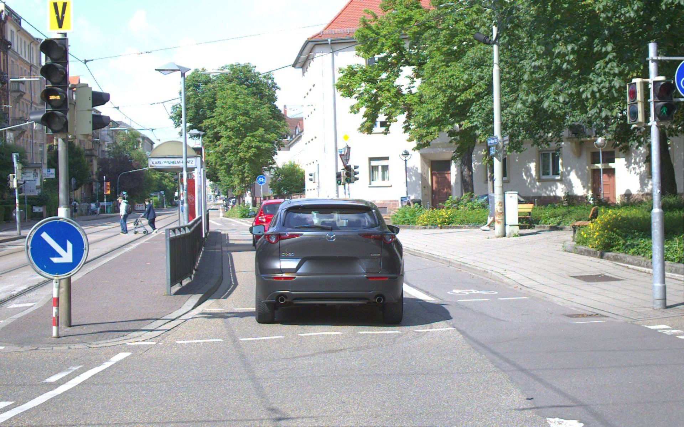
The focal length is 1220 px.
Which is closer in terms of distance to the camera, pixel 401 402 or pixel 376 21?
pixel 401 402

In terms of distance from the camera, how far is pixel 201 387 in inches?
389

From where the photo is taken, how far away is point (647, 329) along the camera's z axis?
545 inches

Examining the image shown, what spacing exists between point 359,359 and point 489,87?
32207 millimetres

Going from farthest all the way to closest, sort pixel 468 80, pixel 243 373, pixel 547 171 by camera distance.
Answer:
pixel 547 171, pixel 468 80, pixel 243 373

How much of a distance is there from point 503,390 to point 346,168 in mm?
60063

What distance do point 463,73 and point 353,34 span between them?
2150 cm

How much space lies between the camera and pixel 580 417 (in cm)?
832

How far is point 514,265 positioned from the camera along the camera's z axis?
2453 cm

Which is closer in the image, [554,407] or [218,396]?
[554,407]

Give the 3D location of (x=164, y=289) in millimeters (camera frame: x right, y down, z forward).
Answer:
(-2711, 1230, 18849)

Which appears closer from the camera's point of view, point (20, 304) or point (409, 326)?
point (409, 326)

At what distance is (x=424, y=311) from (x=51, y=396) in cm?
802

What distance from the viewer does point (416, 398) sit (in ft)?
30.0

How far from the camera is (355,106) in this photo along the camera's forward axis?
69.2 metres

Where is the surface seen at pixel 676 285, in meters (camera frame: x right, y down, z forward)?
(5.29, 1.19, 19.19)

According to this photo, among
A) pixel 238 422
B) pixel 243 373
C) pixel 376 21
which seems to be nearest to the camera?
pixel 238 422

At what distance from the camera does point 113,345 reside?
496 inches

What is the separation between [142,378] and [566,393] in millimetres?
3604

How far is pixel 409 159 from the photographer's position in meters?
68.3

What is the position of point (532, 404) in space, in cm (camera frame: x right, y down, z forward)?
(140, 141, 887)

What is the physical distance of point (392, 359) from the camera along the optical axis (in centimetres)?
1134

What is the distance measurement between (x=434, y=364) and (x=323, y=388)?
1720mm
